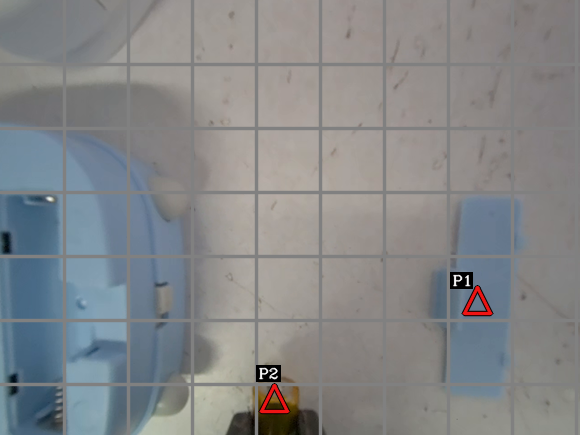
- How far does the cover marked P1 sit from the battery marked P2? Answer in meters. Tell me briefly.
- Somewhere around 0.068 m.
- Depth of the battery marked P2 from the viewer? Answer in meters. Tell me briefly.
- I'd estimate 0.086 m.
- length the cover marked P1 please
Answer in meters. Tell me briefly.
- Estimated 0.058 m.
